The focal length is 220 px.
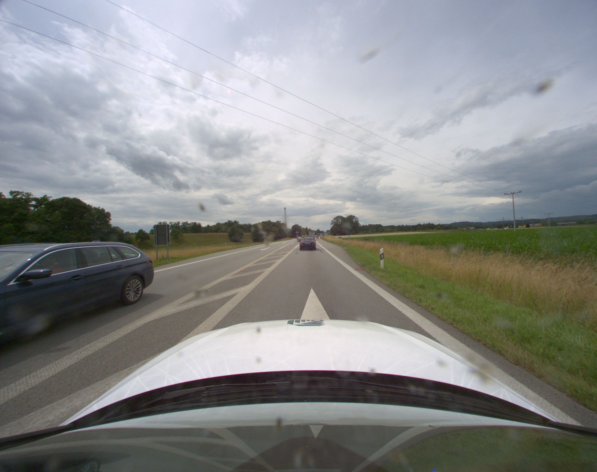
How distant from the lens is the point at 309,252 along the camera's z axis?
21.1 meters

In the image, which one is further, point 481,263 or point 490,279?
point 481,263

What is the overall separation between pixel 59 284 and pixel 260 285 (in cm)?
432

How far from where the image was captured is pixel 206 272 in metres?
10.1

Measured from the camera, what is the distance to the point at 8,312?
10.2 feet

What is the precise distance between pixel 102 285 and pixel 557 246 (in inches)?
767

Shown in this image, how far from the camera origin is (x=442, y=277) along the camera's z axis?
28.5 ft

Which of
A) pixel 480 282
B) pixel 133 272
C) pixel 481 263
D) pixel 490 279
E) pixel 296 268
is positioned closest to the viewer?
pixel 133 272

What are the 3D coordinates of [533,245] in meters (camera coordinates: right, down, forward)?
(14.00, 0.63, 13.54)

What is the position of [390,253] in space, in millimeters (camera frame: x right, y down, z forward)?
(6838, 1457, 17313)

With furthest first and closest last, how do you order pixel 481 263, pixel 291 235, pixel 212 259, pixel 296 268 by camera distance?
pixel 291 235, pixel 212 259, pixel 296 268, pixel 481 263

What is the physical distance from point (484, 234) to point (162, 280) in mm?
38598

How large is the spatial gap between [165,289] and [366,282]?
20.0ft

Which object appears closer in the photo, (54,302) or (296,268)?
(54,302)

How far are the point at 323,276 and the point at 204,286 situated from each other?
13.5 ft

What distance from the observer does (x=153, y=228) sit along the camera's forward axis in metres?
17.6

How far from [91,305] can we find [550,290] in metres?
9.54

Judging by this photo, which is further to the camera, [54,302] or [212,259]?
[212,259]

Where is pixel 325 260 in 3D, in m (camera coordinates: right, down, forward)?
(1.41, 1.58, 13.65)

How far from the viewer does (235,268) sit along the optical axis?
11.1 meters

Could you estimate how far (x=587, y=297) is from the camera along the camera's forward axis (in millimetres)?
3958

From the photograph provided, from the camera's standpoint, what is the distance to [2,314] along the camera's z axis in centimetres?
304

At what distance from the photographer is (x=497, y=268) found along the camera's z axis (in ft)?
20.5
